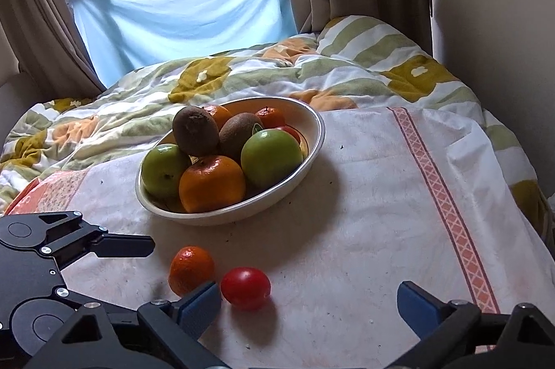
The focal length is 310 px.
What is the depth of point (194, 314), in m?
0.103
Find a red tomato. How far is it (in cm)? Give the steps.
Position in the image: (245, 289)
Edge pixels: (243, 311), (247, 267)
Apparent size = sqrt((247 - 243)^2 + (311 - 267)^2) = 44 px
Actual size ≈ 2.9 cm
Distance = focal length * actual size / apparent size = 310 * 2.9 / 44 = 20.4 cm
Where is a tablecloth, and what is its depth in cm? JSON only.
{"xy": [385, 206], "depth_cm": 24.8}
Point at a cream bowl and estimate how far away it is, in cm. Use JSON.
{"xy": [315, 140], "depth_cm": 28.0}
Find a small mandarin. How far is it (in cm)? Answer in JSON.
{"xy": [192, 269], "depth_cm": 19.8}
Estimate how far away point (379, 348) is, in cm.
17.1
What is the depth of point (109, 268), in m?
0.248
